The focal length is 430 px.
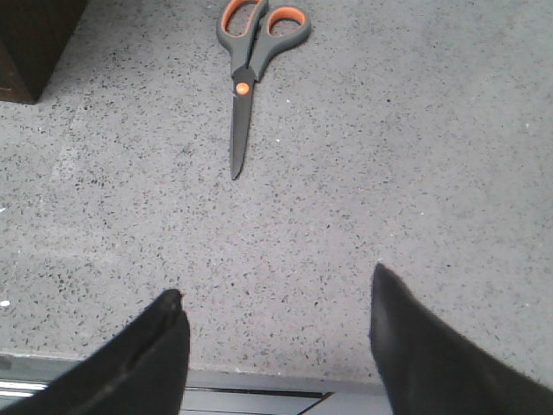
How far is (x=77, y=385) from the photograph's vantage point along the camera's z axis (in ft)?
0.237

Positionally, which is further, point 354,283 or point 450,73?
point 450,73

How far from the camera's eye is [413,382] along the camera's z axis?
8.9 centimetres

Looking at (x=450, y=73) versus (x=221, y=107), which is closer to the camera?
(x=221, y=107)

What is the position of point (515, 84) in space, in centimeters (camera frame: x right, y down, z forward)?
(20.7, -10.7, 37.9)

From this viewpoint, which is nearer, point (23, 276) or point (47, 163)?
point (23, 276)

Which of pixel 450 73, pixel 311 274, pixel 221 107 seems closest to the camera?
pixel 311 274

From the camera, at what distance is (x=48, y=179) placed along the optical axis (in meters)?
0.285

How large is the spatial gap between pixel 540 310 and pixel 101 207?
284 mm

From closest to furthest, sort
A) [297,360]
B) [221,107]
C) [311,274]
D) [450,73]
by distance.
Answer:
1. [297,360]
2. [311,274]
3. [221,107]
4. [450,73]

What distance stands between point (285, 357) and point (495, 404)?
19.1cm

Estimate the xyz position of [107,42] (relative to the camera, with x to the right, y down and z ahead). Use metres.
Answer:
(-0.138, -0.135, 0.354)

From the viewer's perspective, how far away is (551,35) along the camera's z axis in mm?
421

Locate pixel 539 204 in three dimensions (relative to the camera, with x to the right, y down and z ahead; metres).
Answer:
(0.189, -0.002, 0.316)

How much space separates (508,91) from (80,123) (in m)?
0.347

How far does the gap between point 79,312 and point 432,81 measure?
0.321 metres

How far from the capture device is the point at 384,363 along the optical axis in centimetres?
10.7

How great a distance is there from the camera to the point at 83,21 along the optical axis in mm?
363

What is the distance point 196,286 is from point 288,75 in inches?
7.64

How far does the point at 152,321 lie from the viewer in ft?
0.307

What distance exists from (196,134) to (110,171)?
66 mm

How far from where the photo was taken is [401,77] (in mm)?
369

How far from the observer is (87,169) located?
0.292 metres
